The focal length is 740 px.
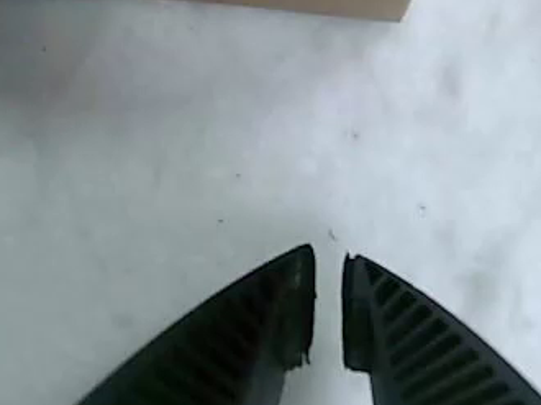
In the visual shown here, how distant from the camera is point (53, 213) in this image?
0.153 m

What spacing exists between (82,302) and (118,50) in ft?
0.166

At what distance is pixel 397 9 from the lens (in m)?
0.138

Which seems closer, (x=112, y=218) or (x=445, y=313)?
(x=445, y=313)

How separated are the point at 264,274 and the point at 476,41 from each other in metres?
0.064

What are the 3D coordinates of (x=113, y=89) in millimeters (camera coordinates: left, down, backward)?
(31, -23, -153)

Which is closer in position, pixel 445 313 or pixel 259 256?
pixel 445 313

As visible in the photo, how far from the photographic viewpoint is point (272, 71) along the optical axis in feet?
0.490

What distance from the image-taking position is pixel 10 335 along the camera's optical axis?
152mm

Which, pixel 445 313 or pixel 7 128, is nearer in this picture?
pixel 445 313

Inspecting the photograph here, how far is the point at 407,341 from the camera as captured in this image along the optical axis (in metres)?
0.108

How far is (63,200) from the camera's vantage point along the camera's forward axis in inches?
6.02

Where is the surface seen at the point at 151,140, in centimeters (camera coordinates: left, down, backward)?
(2.3, -1.2, -15.1)

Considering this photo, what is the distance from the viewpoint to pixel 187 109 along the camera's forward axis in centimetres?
15.1

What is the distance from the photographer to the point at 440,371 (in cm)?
10.1

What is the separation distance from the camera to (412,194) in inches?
5.66

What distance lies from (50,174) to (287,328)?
2.46 inches

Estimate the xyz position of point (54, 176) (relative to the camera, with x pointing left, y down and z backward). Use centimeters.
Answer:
(4.2, -0.5, -15.3)

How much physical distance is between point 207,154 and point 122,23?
32 mm

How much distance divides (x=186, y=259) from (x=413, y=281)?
45 millimetres
